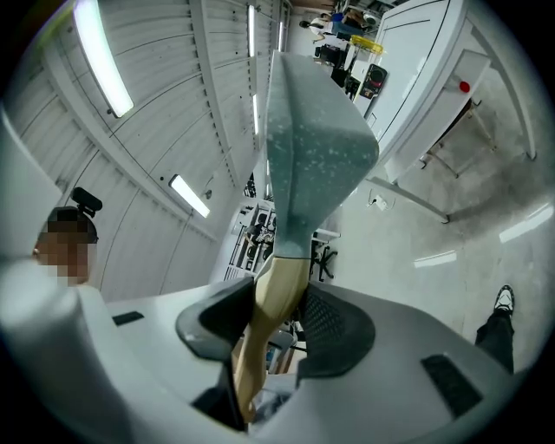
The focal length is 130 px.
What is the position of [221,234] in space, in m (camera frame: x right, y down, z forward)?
(-1.729, 0.504, 3.847)

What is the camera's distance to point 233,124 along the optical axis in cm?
305.3

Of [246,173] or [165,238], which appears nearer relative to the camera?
[165,238]

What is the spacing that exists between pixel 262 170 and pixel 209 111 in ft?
11.612

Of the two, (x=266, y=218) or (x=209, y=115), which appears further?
(x=266, y=218)

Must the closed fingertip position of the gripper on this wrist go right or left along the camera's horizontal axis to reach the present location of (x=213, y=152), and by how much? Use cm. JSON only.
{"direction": "left", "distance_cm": 148.9}

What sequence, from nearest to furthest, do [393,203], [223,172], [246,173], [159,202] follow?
[393,203]
[159,202]
[223,172]
[246,173]

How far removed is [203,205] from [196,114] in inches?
68.53

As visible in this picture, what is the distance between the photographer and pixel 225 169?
346.0 cm

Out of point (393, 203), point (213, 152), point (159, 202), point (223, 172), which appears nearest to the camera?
point (393, 203)

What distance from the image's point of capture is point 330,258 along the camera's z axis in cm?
224.5

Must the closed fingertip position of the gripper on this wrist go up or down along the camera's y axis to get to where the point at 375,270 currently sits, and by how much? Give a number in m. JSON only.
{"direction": "down", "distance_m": 0.479}

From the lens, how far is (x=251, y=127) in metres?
4.160

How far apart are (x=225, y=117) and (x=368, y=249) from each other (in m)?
3.876

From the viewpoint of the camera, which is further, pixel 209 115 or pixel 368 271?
pixel 209 115

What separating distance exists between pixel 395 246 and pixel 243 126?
4.645 metres

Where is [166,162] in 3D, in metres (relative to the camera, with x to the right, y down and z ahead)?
(-1.728, -0.872, 1.594)

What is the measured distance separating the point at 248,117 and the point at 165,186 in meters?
3.552

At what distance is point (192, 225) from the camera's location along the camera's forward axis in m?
2.604

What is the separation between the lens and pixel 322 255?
8.445 ft

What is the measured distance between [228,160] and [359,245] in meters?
3.613

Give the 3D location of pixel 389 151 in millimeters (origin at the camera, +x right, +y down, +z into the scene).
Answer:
(379, -226, 332)

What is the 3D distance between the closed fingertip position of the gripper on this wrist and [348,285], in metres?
1.824

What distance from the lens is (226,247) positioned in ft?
14.980

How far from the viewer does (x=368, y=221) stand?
4.719ft

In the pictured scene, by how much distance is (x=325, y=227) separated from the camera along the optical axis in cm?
302.8

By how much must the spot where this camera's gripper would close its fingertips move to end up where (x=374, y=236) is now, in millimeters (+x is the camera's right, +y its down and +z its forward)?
(1092, 149, 1161)
